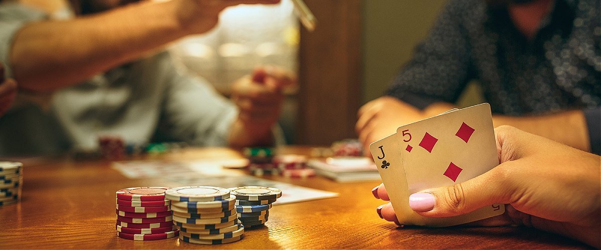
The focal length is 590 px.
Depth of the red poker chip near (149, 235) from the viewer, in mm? approx. 365 millimeters
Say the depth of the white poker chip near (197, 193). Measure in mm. approx. 365 millimeters
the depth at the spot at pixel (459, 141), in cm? approx. 38.2 centimeters
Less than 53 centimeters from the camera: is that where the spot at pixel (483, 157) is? yep
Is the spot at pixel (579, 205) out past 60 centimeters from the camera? nope
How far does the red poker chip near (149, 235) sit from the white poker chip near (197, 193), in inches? approx. 1.6 inches
